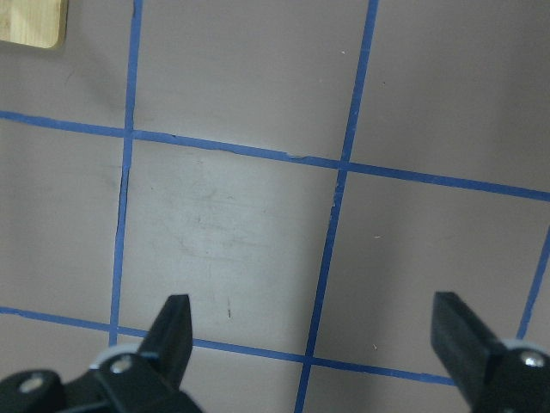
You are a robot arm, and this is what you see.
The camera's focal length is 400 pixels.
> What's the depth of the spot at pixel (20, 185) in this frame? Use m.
Approximately 0.455 metres
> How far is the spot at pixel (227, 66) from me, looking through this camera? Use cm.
Approximately 42.1 centimetres
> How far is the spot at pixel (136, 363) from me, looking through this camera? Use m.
Approximately 0.101 metres
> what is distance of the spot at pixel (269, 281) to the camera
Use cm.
Approximately 46.6 centimetres
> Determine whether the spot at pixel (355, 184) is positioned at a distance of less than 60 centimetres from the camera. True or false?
True
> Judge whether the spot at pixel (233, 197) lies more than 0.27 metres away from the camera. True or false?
True
